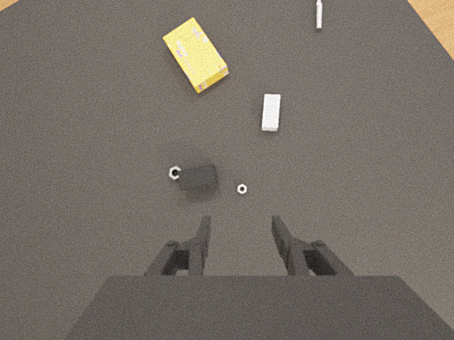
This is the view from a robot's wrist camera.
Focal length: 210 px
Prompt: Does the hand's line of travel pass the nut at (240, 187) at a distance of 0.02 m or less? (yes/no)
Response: no

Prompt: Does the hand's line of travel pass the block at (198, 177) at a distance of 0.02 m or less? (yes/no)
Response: no

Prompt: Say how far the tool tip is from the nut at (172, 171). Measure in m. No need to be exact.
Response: ~0.21 m

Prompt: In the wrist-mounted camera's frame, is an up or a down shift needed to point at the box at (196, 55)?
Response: up

